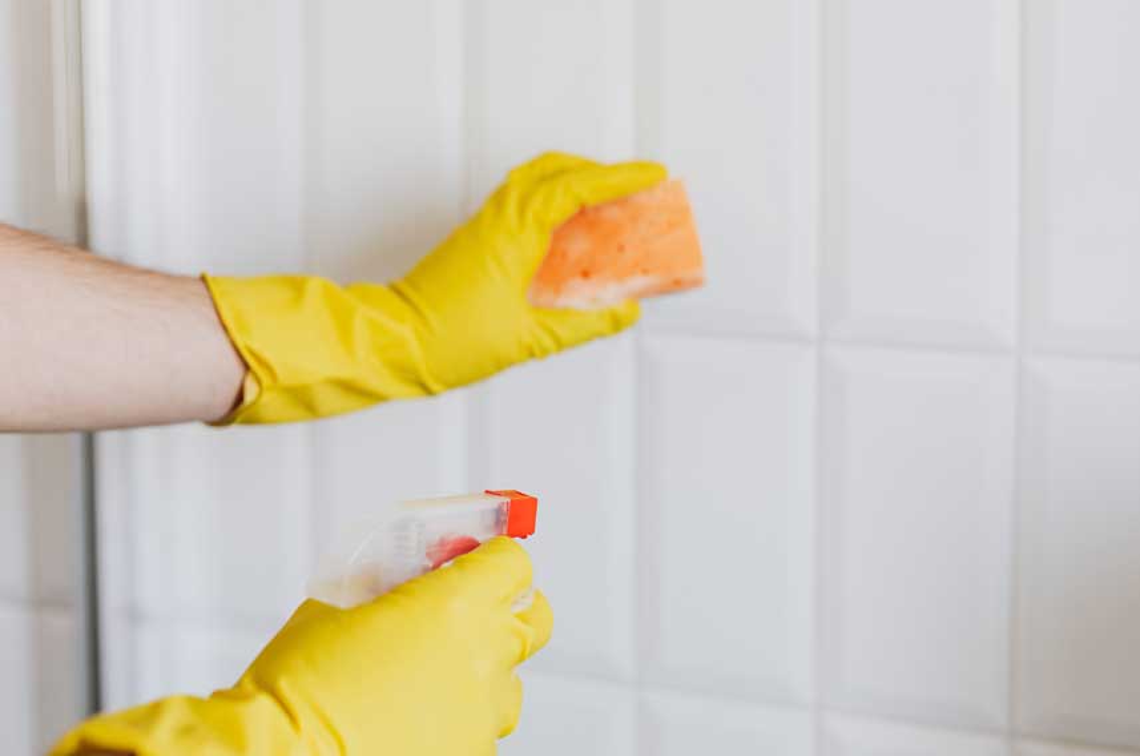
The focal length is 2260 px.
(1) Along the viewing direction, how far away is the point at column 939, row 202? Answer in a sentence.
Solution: The point at column 939, row 202 has a depth from the camera of 117.3 centimetres.
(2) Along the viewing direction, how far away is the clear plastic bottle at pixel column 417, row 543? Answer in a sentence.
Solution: The clear plastic bottle at pixel column 417, row 543 has a depth from the camera of 104.8 centimetres.
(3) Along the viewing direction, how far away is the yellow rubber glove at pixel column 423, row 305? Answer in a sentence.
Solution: The yellow rubber glove at pixel column 423, row 305 has a depth from the camera of 120.4 centimetres.
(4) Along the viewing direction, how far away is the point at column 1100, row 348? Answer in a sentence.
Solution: The point at column 1100, row 348 has a depth from the camera of 115.4 centimetres.
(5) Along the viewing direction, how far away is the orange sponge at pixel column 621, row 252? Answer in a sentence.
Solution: The orange sponge at pixel column 621, row 252 has a depth from the camera of 119.7 centimetres.
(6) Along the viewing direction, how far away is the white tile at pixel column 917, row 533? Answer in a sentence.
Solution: The white tile at pixel column 917, row 533 has a depth from the camera of 120.2 centimetres.
